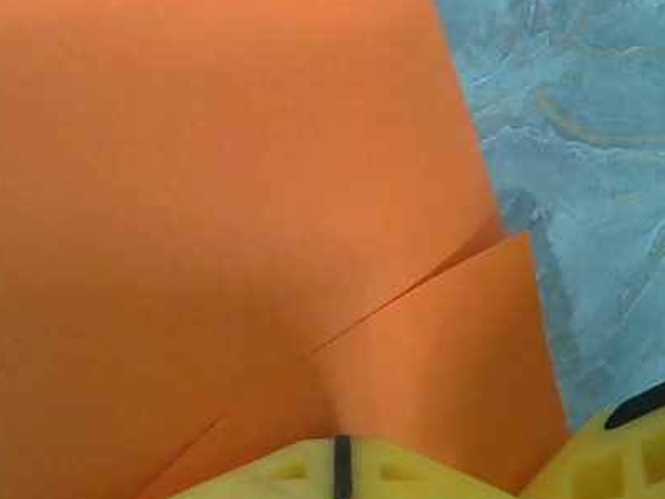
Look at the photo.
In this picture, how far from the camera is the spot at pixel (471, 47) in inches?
It's 4.2in away.

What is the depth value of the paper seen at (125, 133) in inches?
Looks like 3.0in.

